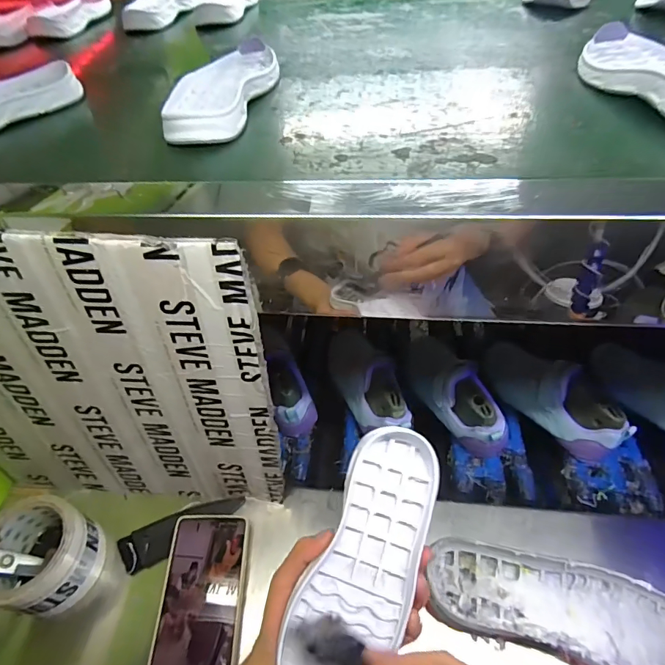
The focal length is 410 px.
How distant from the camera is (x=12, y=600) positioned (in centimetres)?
35.5

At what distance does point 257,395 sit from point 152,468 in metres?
0.193

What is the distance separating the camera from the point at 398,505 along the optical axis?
0.312 metres

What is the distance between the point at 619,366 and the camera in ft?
1.878

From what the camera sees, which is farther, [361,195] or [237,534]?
[237,534]

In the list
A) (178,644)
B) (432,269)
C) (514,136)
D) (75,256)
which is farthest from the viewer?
(432,269)

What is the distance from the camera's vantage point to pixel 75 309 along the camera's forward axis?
0.307 metres

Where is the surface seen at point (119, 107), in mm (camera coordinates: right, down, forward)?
(-321, -338, 615)

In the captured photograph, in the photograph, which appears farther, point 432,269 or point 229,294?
point 432,269

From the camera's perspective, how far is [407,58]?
1.496ft

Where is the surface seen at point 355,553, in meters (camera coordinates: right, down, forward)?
(0.017, 0.163, 0.304)

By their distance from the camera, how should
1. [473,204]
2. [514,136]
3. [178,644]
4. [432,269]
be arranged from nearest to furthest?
[473,204], [514,136], [178,644], [432,269]

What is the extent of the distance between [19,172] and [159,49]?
0.372 metres

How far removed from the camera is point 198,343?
0.318 meters

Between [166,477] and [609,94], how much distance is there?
563 millimetres

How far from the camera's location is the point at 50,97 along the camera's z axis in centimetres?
41.1

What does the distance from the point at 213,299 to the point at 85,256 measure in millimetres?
92

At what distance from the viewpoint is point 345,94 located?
1.300 ft

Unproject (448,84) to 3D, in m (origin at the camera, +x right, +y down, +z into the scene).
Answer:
(0.109, -0.233, 0.397)

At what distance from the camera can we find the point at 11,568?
1.272 feet

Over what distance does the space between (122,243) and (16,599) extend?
34.1 cm

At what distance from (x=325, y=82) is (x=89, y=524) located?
52.4 centimetres

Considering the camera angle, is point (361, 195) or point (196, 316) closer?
point (361, 195)
